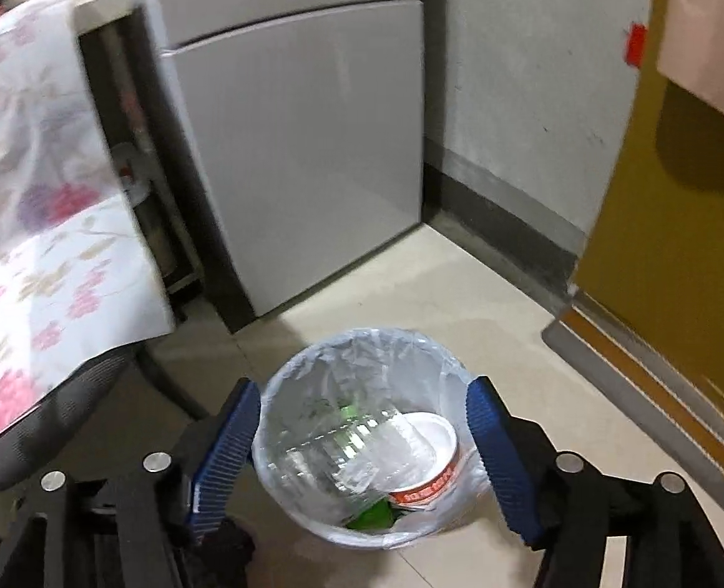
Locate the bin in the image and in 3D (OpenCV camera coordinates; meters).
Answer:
(364,356), at (0.003, 0.085, 0.518)

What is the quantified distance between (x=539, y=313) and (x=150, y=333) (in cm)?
80.9

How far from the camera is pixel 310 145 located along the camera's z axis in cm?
66.9

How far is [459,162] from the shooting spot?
3.028 feet

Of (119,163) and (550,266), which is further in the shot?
(550,266)

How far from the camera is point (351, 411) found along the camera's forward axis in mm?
584

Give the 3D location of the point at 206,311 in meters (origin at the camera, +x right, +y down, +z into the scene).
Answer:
(-0.387, 0.044, 0.908)

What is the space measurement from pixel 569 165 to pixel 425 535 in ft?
2.313

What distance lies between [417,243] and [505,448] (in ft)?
3.116

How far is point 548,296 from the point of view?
2.836 ft

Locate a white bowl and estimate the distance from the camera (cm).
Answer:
(429,450), 52.5 cm

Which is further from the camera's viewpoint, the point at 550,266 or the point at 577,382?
the point at 550,266

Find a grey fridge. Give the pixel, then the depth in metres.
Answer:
[295, 113], 0.605 metres

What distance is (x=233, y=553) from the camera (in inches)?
16.77

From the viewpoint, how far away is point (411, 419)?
22.00 inches

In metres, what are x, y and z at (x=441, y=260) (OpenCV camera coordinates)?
(0.203, -0.085, 0.969)

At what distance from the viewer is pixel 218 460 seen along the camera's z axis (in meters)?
0.081

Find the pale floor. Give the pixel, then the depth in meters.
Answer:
(482,288), 0.901 meters

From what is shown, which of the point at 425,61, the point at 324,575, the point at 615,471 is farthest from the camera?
the point at 425,61

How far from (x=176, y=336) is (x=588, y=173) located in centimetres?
99.2

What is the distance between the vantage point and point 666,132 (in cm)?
41.5
